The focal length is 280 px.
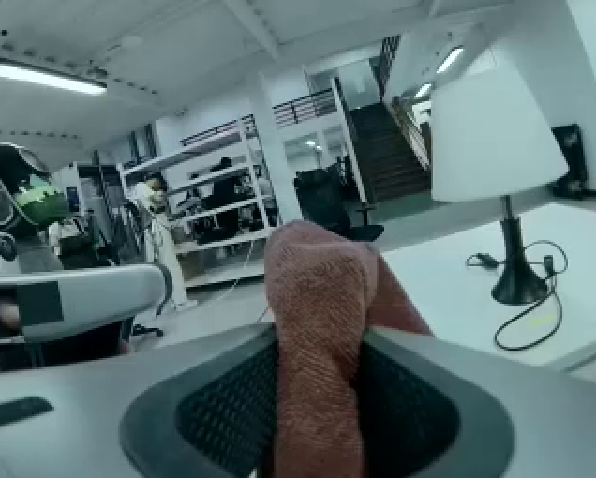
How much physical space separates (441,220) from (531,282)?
3.51 meters

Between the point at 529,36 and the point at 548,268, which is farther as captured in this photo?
the point at 529,36

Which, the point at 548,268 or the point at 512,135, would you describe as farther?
the point at 548,268

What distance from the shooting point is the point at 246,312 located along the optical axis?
283.5cm

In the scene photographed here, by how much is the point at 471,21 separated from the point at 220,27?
3.76 metres

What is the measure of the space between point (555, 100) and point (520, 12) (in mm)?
1268

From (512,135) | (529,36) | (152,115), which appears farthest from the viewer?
(152,115)

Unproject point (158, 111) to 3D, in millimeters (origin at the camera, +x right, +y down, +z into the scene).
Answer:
(-2227, -1907, 3900)

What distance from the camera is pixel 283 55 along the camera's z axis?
319.9 cm

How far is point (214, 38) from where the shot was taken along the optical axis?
104.86 inches

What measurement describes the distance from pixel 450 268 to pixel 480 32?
496.9cm

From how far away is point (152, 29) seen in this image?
2173mm

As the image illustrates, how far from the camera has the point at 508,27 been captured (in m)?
2.57

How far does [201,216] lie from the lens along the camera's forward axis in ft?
11.22

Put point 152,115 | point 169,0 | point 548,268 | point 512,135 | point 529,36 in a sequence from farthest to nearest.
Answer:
point 152,115 > point 529,36 > point 169,0 > point 548,268 > point 512,135

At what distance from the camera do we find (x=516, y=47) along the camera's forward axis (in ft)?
8.64

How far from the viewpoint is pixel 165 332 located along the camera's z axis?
2.74 meters

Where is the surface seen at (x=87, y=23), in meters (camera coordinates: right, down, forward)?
(-1.953, -1.800, 1.748)

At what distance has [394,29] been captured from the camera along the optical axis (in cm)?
279.7

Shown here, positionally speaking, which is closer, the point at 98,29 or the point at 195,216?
the point at 98,29

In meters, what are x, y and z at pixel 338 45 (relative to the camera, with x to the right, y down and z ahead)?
(0.489, -2.434, 3.024)

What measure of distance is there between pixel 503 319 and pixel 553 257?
0.770 ft

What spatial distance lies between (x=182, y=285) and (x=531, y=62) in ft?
17.44
